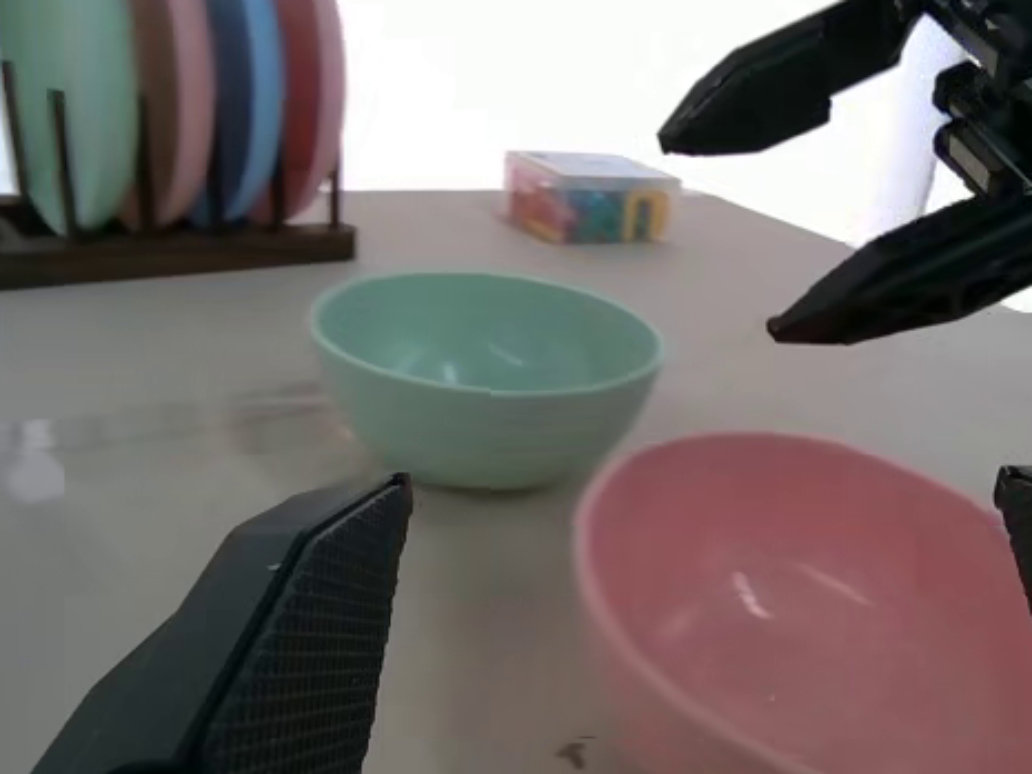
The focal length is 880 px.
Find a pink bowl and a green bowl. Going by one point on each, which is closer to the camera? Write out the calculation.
Pink bowl: pixel (822, 668), depth ≈ 25.1 cm
Green bowl: pixel (502, 347), depth ≈ 39.6 cm
Comparison: 25.1 < 39.6
Closer to the camera: pink bowl
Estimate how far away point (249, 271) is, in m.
0.51
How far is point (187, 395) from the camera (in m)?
0.36
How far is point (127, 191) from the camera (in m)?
0.46
